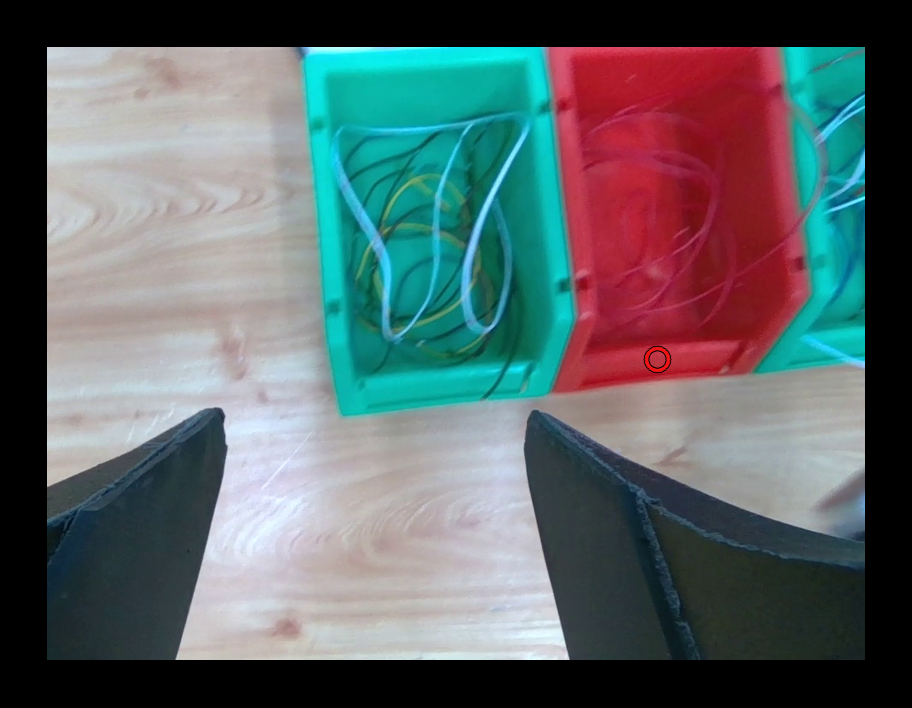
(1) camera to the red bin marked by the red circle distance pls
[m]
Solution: 0.310 m.
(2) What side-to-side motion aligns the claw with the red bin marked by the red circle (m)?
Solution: 0.157 m right to line up with the red bin marked by the red circle.
